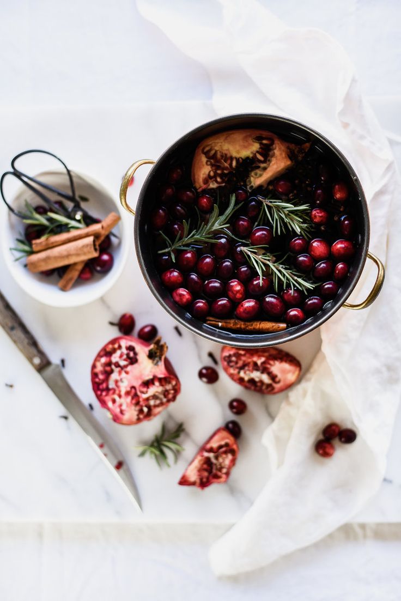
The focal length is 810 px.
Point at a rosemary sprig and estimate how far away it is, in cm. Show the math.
Location: (202, 229)
Edges: (158, 252), (241, 203)
Size in pixels = √((241 - 158)² + (252 - 203)²) = 96 px
Actual size ≈ 9.1 cm
Distance from the camera = focal length · actual size / size in pixels = 810 · 9.1 / 96 = 76.8 cm
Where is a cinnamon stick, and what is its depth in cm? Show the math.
Location: (246, 325)
Edges: (206, 322), (285, 328)
Size in pixels = √((285 - 206)² + (328 - 322)²) = 79 px
Actual size ≈ 7.6 cm
Distance from the camera = focal length · actual size / size in pixels = 810 · 7.6 / 79 = 77.9 cm
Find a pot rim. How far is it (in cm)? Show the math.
Location: (268, 337)
Edges: (256, 347), (257, 113)
Size in pixels = √((257 - 256)² + (347 - 113)²) = 234 px
Actual size ≈ 22.0 cm
Distance from the camera = focal length · actual size / size in pixels = 810 · 22.0 / 234 = 76.2 cm
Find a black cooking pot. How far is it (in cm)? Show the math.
Location: (187, 150)
Edges: (129, 169), (378, 292)
Size in pixels = √((378 - 129)² + (292 - 169)²) = 278 px
Actual size ≈ 26.2 cm
Distance from the camera = focal length · actual size / size in pixels = 810 · 26.2 / 278 = 76.3 cm
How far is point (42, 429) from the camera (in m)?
0.929
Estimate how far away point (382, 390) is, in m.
0.868
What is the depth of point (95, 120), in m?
0.900
